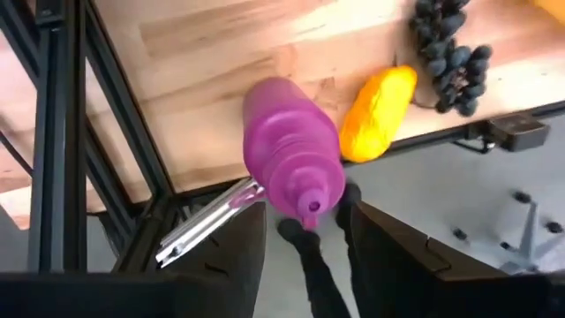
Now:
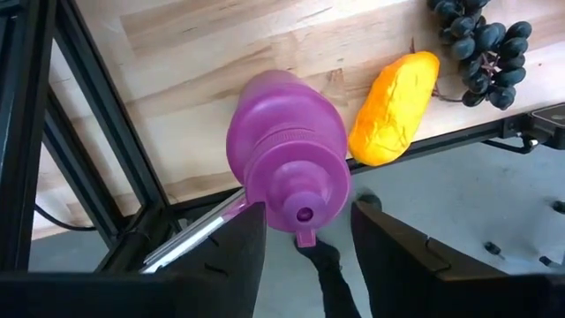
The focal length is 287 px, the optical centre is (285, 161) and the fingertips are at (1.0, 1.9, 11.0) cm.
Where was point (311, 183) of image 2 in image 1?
[317, 182]
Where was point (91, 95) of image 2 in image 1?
[112, 98]
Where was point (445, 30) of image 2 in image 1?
[422, 50]
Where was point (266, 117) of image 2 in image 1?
[277, 129]
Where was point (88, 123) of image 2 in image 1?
[104, 118]
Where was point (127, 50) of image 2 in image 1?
[143, 55]
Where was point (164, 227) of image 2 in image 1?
[173, 213]
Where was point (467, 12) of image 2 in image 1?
[440, 38]
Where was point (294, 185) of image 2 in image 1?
[304, 184]
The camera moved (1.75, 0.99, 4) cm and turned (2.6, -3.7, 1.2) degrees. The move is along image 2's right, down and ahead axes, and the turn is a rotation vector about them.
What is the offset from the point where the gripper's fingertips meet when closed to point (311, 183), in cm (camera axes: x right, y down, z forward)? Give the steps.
Match in image 1: (317, 182)
Lens distortion: small
Corrected for the turn = (317, 182) rotated by (-2.6, 3.7, -1.2) degrees = (337, 195)
Parallax in x = 337 − 311 = 26 px
Pixels from centre = 337 − 285 = 52 px
Depth = (focal length × move right − pixels from centre × move ahead) ÷ parallax = (287 × 1.75 − 52 × 4) ÷ 26 = (502.25 − 208) ÷ 26 = 294.25 ÷ 26 = 11.3 cm
Right of the camera = (x − centre x) × depth ÷ focal length = (311 − 285) × 11.3 ÷ 287 = 1.0 cm
Down from the camera = (y − centre y) × depth ÷ focal length = (183 − 161) × 11.3 ÷ 287 = 0.9 cm
From the fingertips = (right, down, depth) − fingertips = (1.0, 0.9, 11.3) − (1.0, 1.9, 11.0) = (0.0, -1.0, 0.3) cm
Between the fingers? maybe
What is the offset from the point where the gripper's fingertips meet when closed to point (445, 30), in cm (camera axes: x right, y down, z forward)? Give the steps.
Match in image 1: (422, 50)
Lens distortion: small
Corrected for the turn = (422, 50) rotated by (-2.6, 3.7, -1.2) degrees = (441, 58)
Parallax in y = 58 − 30 = 28 px
Pixels from centre = 58 − 161 = -103 px
Depth = (focal length × move down − pixels from centre × move ahead) ÷ parallax = (287 × 0.99 − (-103) × 4) ÷ 28 = (284.13 − (-412)) ÷ 28 = 696.13 ÷ 28 = 24.9 cm
Right of the camera ≈ 14.1 cm
Down from the camera ≈ -11.5 cm
From the fingertips = (right, down, depth) − fingertips = (14.1, -11.5, 24.9) − (1.0, 1.9, 11.0) = (13.1, -13.4, 13.9) cm
Between the fingers? no
